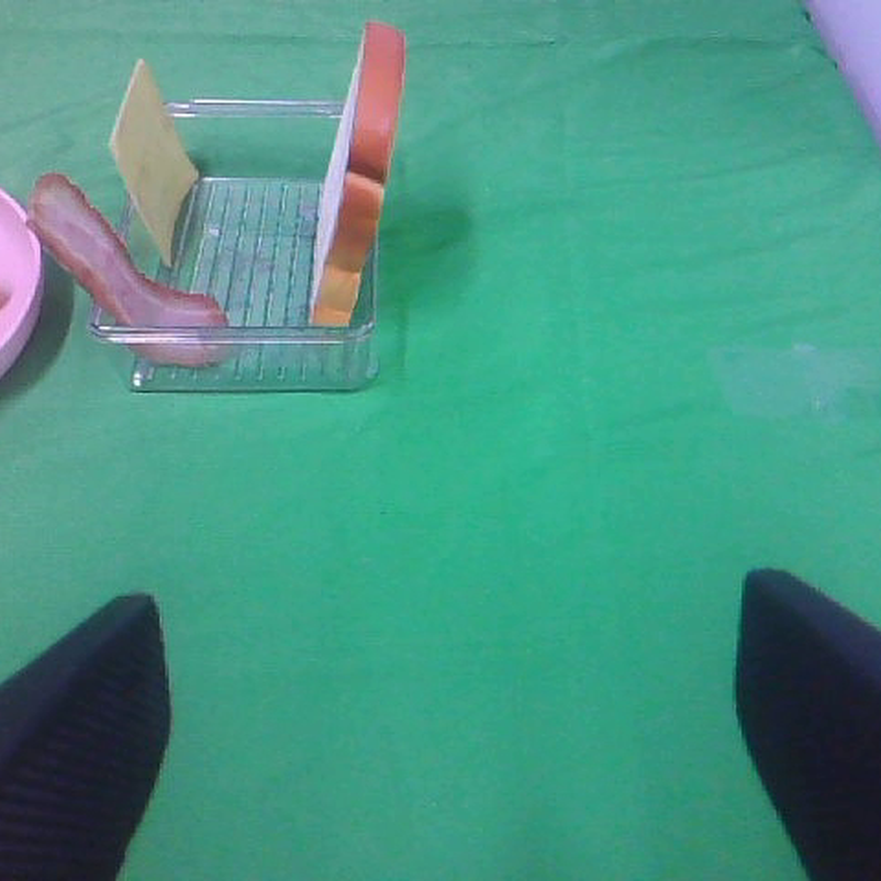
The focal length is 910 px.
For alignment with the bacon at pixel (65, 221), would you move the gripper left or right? left
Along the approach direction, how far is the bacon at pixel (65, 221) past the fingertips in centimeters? 32.4 centimetres
